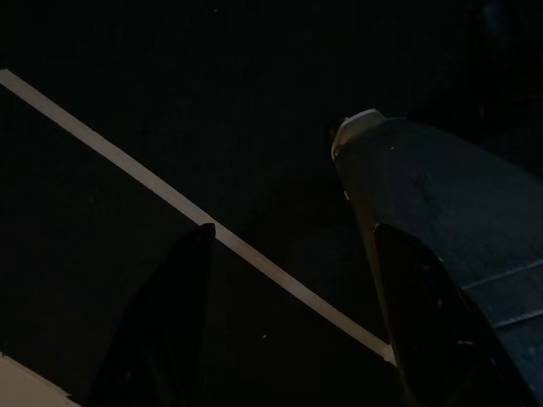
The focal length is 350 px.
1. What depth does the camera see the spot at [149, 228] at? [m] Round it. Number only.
0.59
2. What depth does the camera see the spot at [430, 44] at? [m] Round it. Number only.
0.52
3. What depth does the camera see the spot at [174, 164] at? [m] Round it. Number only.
0.58
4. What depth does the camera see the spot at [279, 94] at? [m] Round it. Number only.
0.56
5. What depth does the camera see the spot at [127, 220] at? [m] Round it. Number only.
0.59
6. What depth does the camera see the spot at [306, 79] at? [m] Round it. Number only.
0.55
